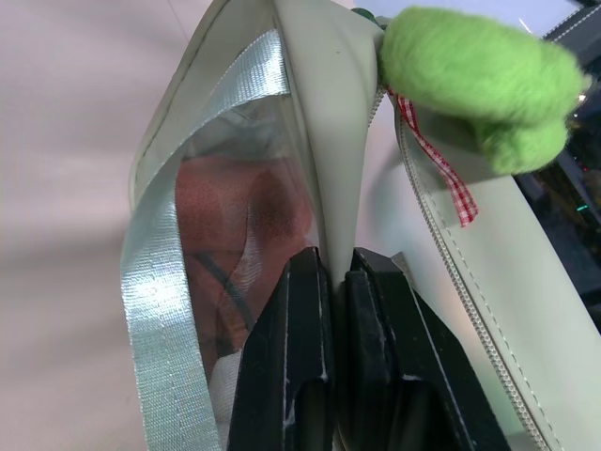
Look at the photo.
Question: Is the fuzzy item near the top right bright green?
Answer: Yes, it's bright green.

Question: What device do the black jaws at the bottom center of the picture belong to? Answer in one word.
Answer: Gripper

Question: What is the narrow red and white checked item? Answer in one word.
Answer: Ribbon

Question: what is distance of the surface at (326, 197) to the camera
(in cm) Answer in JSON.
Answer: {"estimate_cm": 7.8}

